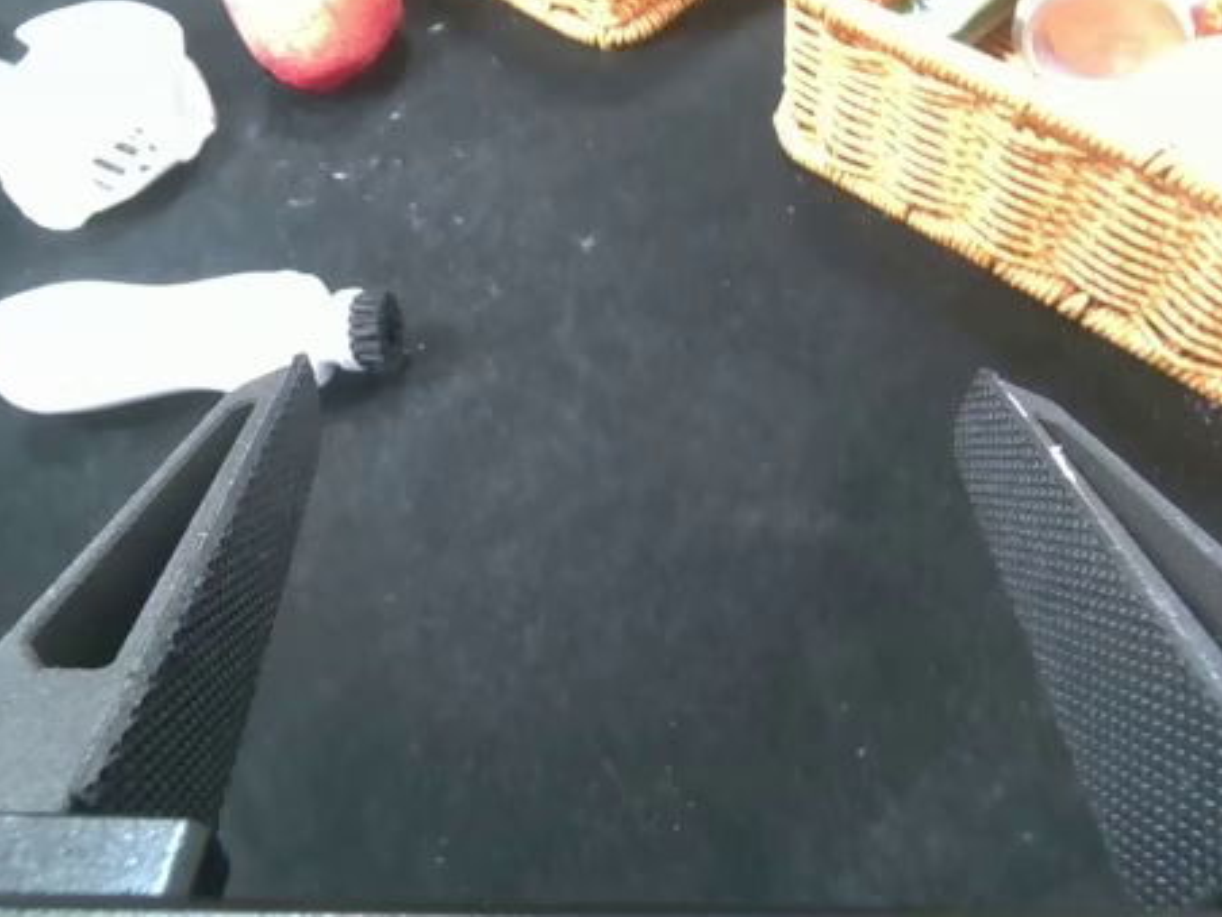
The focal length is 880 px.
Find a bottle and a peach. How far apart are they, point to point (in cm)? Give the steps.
Bottle: pixel (160, 344), depth: about 29.5 cm
Peach: pixel (309, 4), depth: about 34.5 cm
Offset across the image: about 14.4 cm
Depth offset = 34.5 - 29.5 = 5.0 cm
Total distance = sqrt(offset across the image^2 + depth offset^2) = sqrt(14.4^2 + 5.0^2) = 15.2 cm
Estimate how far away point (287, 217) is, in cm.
35.3
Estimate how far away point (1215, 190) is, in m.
0.198
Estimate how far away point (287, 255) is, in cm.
34.3
